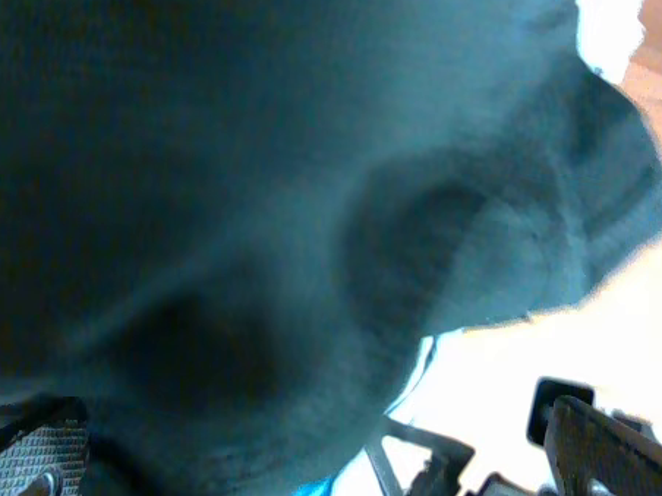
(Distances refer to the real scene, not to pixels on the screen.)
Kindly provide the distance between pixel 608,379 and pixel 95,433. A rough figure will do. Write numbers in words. six hundred forty-eight millimetres
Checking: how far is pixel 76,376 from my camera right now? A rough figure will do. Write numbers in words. ninety-seven millimetres
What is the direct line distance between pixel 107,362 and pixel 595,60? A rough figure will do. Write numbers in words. three hundred seventy-four millimetres
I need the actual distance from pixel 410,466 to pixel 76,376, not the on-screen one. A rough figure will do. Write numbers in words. two hundred twenty-two millimetres
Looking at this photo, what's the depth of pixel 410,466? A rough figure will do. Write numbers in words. two hundred seventy-one millimetres
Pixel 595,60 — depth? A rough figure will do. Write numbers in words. three hundred forty-two millimetres
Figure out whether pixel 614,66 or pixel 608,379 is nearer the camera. pixel 614,66
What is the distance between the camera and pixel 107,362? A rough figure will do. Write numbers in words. one hundred one millimetres
